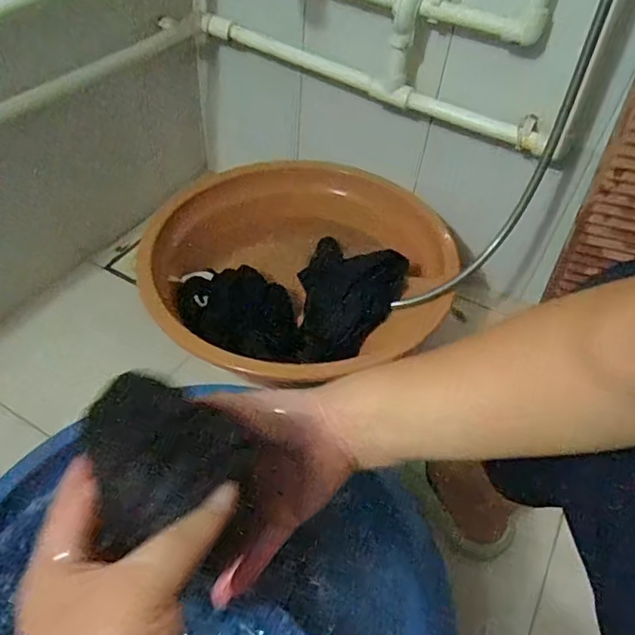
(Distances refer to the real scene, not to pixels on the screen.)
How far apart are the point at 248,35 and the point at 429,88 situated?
1.085ft

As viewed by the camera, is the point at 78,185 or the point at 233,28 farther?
the point at 78,185

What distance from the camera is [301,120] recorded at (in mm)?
1093

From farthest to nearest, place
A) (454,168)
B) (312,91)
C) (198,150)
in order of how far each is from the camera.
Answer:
(198,150) → (312,91) → (454,168)

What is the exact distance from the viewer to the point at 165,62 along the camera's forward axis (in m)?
1.036

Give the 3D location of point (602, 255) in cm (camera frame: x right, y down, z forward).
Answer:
(39.5, -8.5, 75.8)

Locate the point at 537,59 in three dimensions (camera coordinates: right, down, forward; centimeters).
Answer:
(30.9, -36.4, 77.2)

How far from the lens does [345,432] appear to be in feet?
1.090

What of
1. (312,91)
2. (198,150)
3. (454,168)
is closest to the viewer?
(454,168)

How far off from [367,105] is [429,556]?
2.528 ft

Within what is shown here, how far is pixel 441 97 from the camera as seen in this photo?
86.4cm

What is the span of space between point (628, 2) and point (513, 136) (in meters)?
0.205

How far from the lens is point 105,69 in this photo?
1011 mm

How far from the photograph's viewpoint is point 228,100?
1085 millimetres

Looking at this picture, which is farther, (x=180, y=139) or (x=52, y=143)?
(x=180, y=139)

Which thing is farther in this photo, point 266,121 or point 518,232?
point 266,121

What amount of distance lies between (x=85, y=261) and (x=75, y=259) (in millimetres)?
20

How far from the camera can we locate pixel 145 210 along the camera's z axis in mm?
1129

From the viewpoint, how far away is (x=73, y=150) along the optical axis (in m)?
1.041

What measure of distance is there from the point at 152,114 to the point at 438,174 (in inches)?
22.58

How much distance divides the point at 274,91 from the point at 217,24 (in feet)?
0.500

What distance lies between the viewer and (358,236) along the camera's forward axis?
972 millimetres

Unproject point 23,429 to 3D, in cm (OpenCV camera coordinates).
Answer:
(-49.0, 18.6, 91.2)
